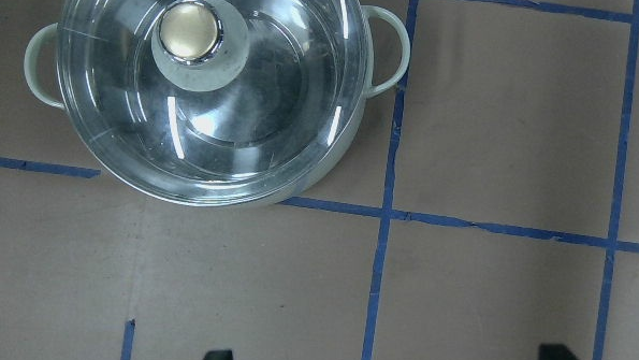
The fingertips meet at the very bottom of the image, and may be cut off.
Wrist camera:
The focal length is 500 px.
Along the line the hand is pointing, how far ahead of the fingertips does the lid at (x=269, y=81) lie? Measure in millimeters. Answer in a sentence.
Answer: The axial distance from the jaws to the lid at (x=269, y=81) is 336 millimeters.
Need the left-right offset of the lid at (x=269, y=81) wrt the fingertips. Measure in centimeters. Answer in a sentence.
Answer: To line the gripper up with the lid at (x=269, y=81), it needs to move 8.7 centimeters left.
